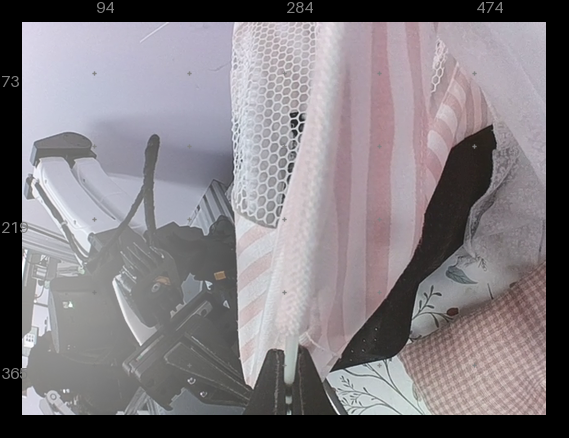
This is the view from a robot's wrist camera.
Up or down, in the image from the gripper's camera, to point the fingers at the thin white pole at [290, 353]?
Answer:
Up.
